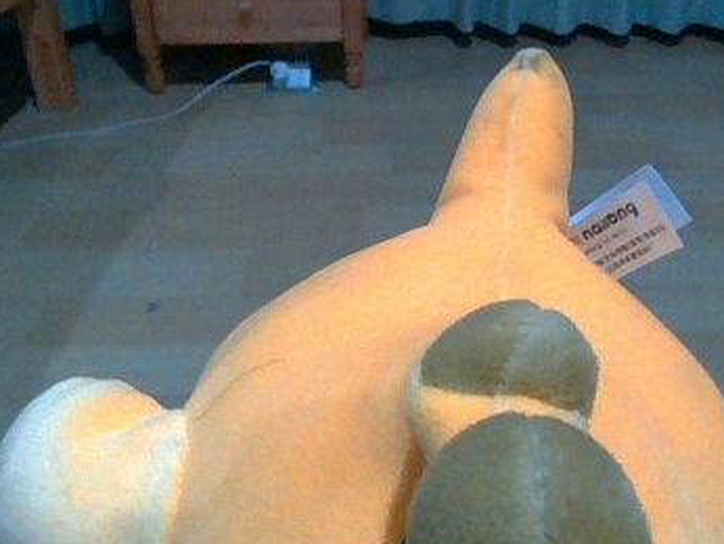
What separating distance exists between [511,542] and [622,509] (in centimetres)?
1.1

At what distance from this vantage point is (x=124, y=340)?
3.411ft

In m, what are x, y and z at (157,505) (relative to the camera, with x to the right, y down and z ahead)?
(-0.037, 0.043, 0.156)

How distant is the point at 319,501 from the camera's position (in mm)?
122

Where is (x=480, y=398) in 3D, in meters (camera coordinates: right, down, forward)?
(0.012, 0.013, 0.086)

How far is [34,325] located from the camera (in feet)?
3.532

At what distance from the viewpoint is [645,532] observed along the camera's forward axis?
0.228 feet

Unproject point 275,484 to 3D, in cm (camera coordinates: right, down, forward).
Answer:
(-1.3, 3.3, 13.2)

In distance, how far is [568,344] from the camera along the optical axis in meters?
0.088

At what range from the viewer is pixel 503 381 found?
8.5 cm

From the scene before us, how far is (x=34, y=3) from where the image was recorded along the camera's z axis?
5.010 feet

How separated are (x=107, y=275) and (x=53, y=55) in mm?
621

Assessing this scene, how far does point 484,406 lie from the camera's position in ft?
0.280

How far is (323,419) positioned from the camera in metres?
0.136
